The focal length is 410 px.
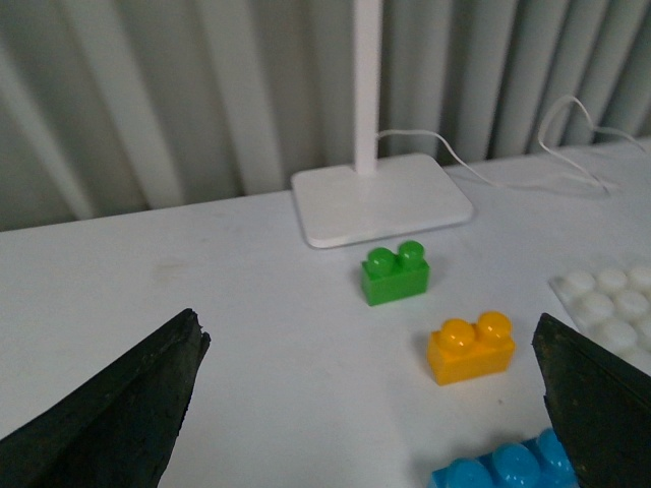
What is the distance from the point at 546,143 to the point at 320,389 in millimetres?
565

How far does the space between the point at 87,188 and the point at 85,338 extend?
0.288 meters

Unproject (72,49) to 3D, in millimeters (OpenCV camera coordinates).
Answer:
(-321, -255, 511)

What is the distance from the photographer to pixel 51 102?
53.5 cm

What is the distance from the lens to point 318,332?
1.344 feet

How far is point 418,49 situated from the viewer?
56.0 centimetres

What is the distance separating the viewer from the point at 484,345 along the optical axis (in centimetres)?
33.4

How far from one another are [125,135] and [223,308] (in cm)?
30.7

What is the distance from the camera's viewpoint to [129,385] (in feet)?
0.232

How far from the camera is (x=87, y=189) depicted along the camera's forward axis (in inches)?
24.31

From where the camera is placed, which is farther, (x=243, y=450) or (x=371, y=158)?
(x=371, y=158)

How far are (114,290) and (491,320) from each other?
0.417 m

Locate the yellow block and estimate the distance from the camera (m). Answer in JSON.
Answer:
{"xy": [472, 347], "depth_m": 0.330}

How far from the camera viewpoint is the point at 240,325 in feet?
1.395

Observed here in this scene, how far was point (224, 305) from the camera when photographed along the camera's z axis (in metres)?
0.449

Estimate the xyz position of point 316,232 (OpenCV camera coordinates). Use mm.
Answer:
(-10, -22, 510)

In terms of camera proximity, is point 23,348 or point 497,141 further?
point 497,141

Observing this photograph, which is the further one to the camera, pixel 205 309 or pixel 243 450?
pixel 205 309
